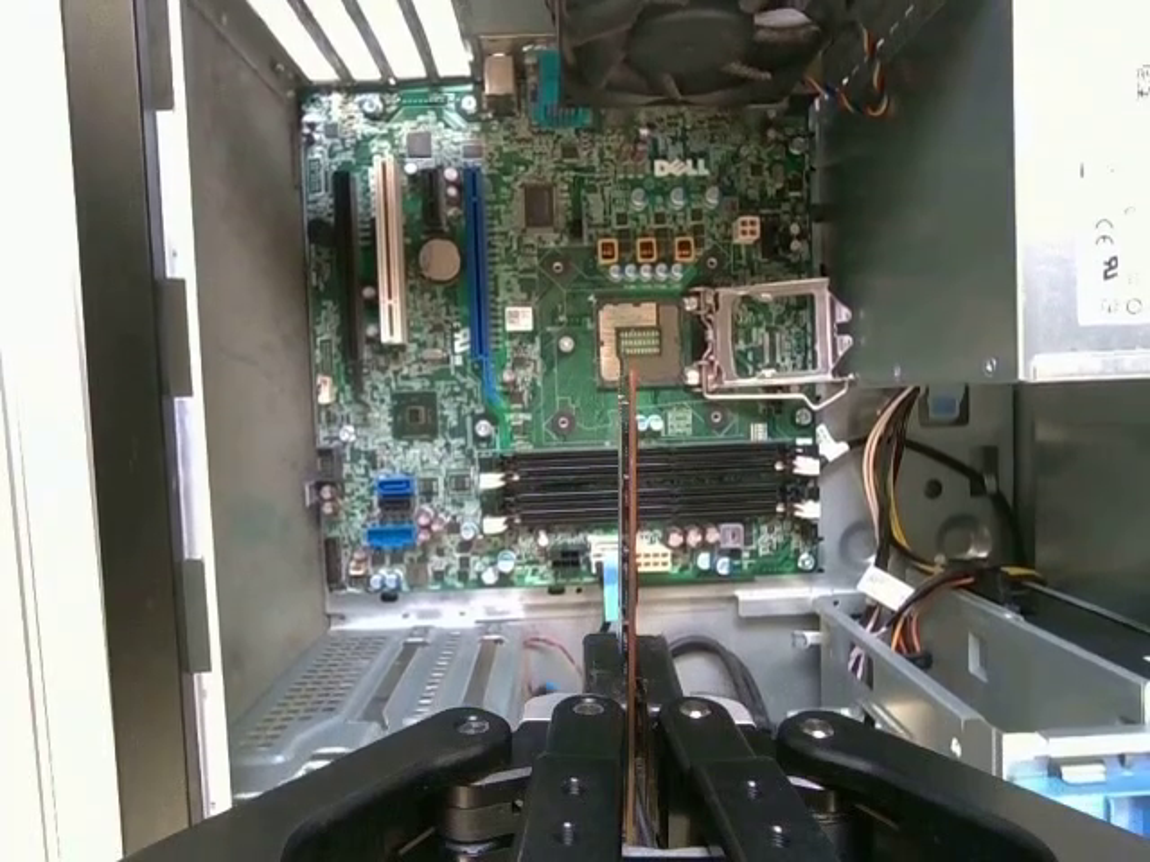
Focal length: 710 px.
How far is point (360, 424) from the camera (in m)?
0.345
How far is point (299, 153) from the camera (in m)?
0.337
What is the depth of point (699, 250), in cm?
34.4
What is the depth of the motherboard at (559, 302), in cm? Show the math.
Physical span ~ 24.4 cm
Endpoints: (554, 57), (565, 587)
Apparent span = sqrt((565 - 554)**2 + (587 - 57)**2) = 530 px
Depth = focal length * physical span / apparent span = 710 * 24.4 / 530 = 32.7 cm
